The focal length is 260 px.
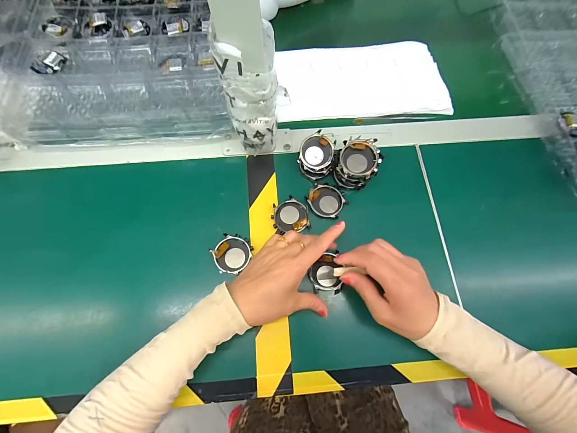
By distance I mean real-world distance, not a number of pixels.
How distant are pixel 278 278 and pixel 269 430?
32.8cm

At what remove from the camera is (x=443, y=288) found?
0.543 metres

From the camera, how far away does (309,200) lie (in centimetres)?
34.8

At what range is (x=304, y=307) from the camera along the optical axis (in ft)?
0.937

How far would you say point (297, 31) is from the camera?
1.777 feet

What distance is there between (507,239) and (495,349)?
0.304 metres

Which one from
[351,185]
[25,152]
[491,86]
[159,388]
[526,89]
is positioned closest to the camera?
[159,388]

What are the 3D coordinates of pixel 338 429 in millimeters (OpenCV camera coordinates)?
(78, 332, 411)

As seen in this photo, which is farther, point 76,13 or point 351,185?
point 76,13

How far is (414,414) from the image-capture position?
929 mm

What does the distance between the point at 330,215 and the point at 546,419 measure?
0.282m

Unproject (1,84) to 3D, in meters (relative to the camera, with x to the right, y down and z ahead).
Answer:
(-0.396, -0.182, 0.363)

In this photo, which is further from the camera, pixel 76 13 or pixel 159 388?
pixel 76 13

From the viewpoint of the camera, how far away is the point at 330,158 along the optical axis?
0.357 m

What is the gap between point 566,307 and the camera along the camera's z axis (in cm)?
40.5

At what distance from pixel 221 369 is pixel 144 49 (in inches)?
18.29

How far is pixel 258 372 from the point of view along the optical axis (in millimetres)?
289

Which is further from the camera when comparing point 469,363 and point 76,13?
point 76,13

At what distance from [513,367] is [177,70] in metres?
0.541

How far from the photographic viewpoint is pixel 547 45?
0.447 metres

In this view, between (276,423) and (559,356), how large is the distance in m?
0.408

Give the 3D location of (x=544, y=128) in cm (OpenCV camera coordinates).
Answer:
(39.7, -13.7, 40.8)

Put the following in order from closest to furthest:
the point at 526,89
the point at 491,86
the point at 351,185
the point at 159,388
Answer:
the point at 159,388, the point at 351,185, the point at 526,89, the point at 491,86
